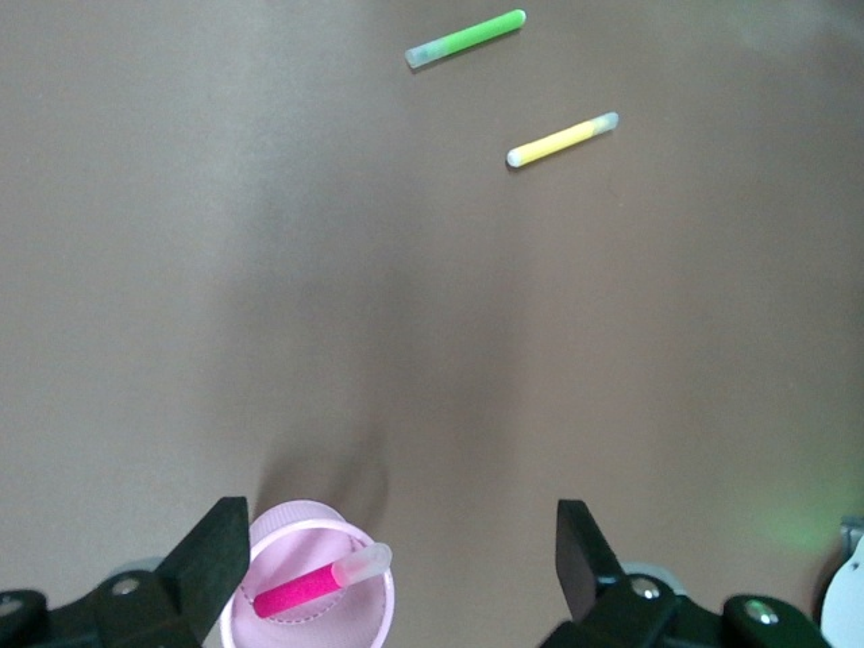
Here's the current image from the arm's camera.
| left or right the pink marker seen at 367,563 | left |
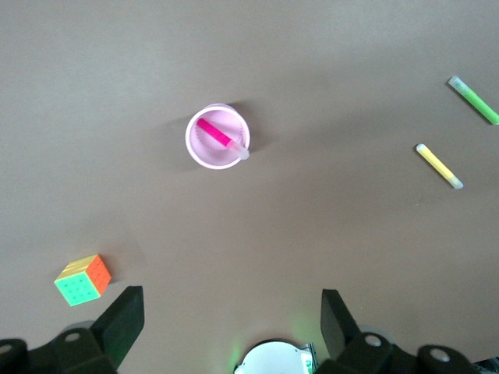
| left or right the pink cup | left |
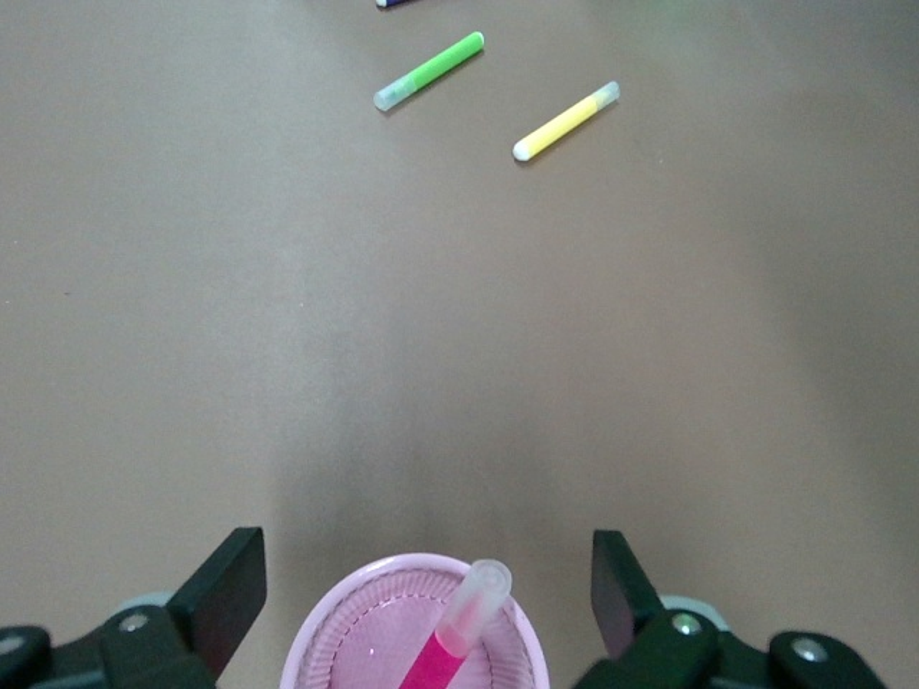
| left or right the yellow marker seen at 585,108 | right |
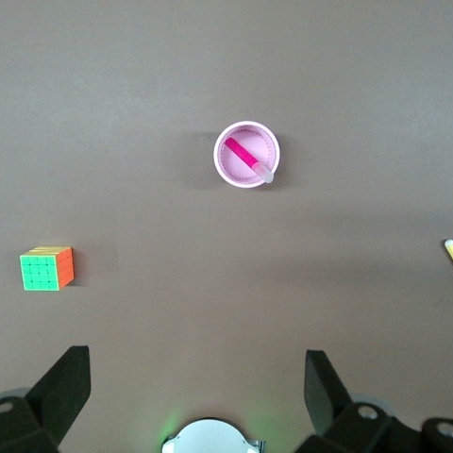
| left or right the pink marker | right |
